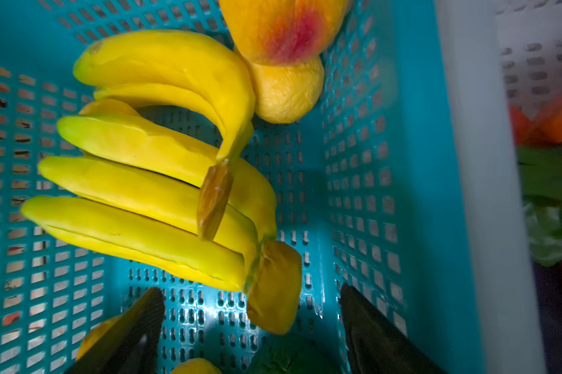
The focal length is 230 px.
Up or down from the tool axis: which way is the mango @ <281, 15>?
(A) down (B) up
(B) up
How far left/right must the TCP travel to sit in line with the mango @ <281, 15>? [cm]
Right by 1.5 cm
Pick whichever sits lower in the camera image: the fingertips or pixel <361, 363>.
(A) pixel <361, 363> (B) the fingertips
(A) pixel <361, 363>
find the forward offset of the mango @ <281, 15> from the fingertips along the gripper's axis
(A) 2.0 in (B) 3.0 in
(A) 2.0 in
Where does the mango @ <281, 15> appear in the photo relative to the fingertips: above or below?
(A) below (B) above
(B) above
